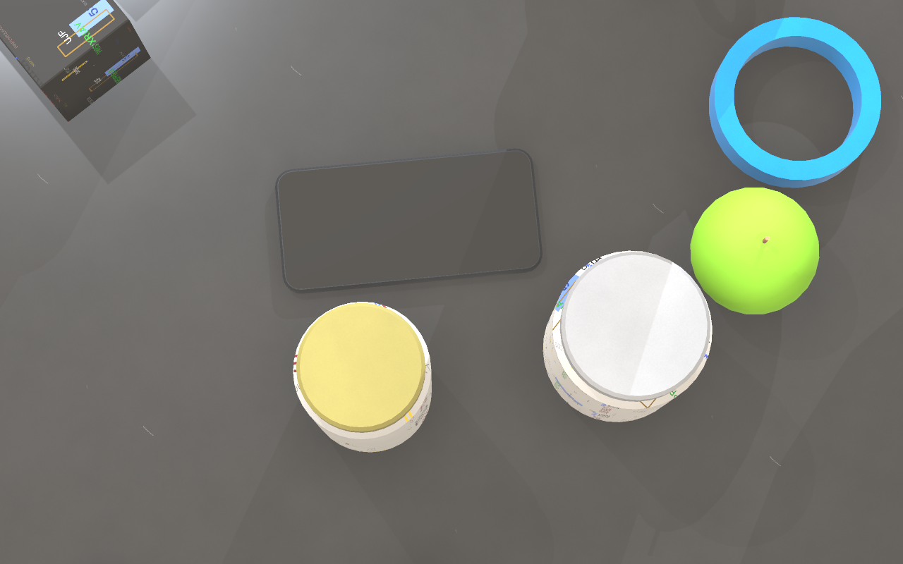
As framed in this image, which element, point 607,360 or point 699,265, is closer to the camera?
point 607,360

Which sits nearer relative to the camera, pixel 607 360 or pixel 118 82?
pixel 607 360

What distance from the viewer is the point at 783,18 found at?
115.1 cm

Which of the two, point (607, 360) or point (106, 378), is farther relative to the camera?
point (106, 378)

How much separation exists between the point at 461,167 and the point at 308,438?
185 millimetres

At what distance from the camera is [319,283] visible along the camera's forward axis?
3.747 ft

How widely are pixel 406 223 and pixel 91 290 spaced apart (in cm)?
19.2

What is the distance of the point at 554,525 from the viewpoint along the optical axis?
44.53 inches

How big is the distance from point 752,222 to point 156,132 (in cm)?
35.9

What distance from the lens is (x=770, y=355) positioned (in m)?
1.146

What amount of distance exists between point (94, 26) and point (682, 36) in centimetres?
35.2

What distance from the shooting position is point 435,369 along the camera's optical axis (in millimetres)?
1144

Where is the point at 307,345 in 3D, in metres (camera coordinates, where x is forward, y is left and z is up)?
(0.997, 0.074, -0.033)

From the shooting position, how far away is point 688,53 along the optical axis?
1.172 metres

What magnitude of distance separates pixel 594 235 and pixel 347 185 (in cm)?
15.0

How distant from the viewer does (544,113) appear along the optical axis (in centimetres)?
116.6

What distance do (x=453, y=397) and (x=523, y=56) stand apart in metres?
0.212

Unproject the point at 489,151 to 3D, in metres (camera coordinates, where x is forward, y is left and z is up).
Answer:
(1.156, -0.023, 0.078)

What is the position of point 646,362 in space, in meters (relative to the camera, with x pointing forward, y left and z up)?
(1.022, -0.103, -0.043)

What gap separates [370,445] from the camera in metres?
1.072

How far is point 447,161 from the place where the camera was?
45.41 inches
